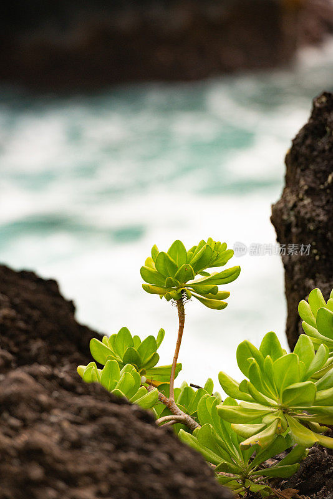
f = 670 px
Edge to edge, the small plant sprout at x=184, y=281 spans 15.2 cm.
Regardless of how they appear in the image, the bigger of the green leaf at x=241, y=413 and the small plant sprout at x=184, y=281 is the small plant sprout.
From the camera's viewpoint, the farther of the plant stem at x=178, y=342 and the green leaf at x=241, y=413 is the plant stem.
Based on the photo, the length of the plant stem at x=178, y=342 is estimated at 18.0 cm.
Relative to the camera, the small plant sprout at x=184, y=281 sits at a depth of 113.7 cm.
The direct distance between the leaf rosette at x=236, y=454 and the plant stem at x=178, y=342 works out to 20.7 cm.
